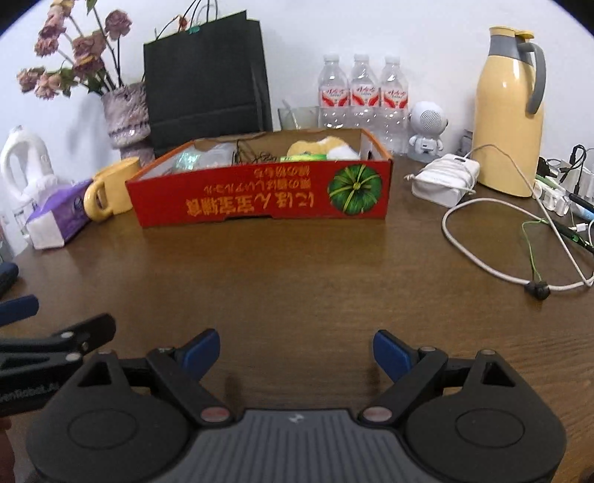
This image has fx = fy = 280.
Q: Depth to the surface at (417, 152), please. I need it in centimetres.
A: Roughly 52.1 centimetres from the viewpoint.
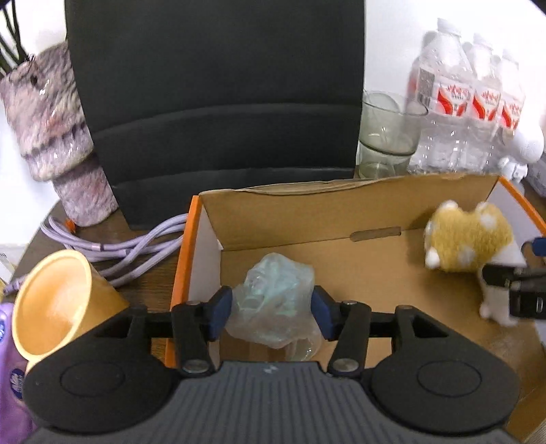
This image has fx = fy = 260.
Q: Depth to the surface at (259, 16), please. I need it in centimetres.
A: Roughly 13.6 centimetres from the viewpoint.
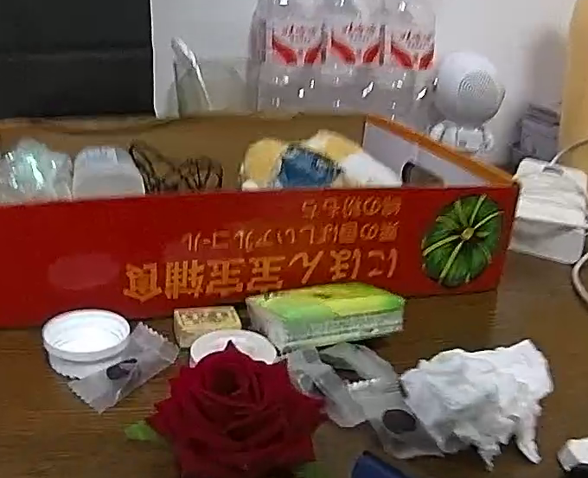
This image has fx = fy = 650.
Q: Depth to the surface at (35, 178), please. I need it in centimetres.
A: Roughly 39.9 centimetres from the viewpoint.
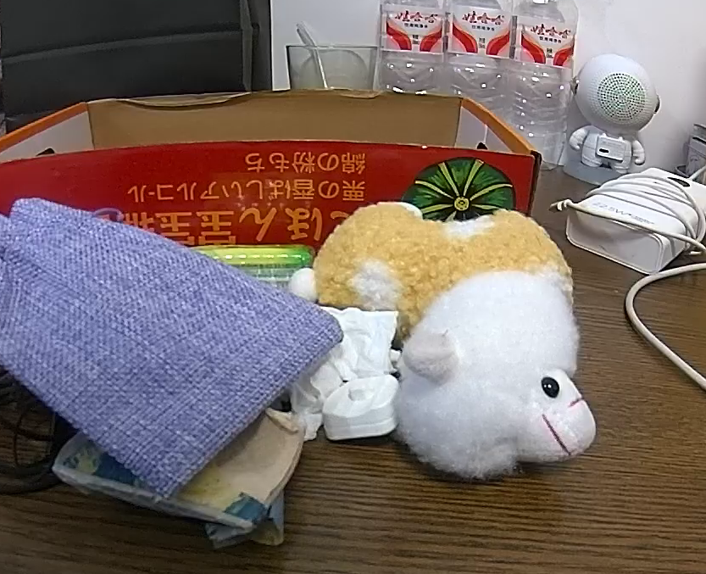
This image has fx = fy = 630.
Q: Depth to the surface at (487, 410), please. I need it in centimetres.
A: Roughly 17.6 centimetres from the viewpoint.
